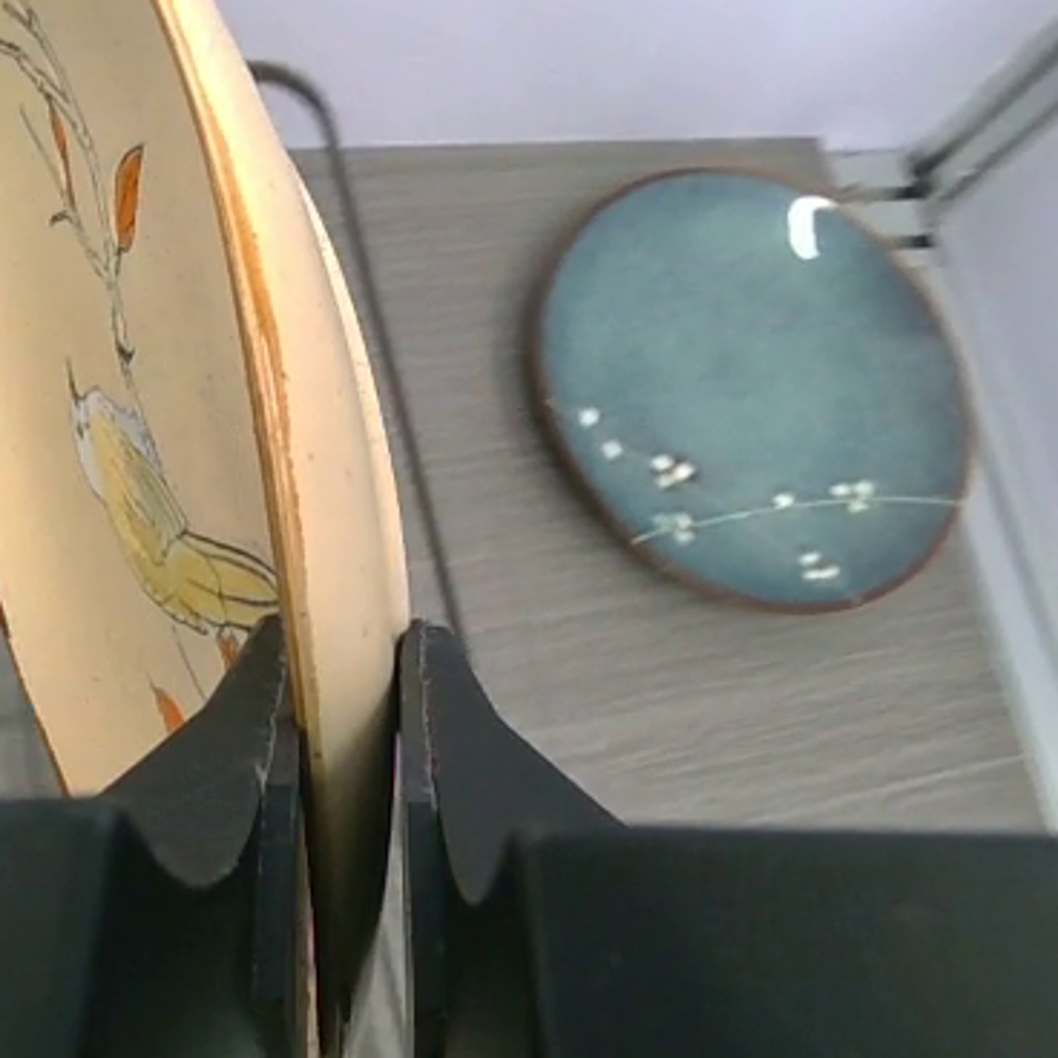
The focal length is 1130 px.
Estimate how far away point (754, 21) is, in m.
0.487
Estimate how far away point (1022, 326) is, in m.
0.591
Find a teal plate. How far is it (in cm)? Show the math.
Pixel: (746, 375)
Edge pixels: (585, 222), (924, 562)
Size in pixels = √((924 - 585)² + (562 - 222)²) = 480 px
Actual size ≈ 20.9 cm
Depth = focal length · actual size / size in pixels = 1130 · 20.9 / 480 = 49.2 cm
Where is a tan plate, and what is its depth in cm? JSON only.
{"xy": [159, 383], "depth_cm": 18.0}
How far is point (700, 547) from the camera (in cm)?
46.9
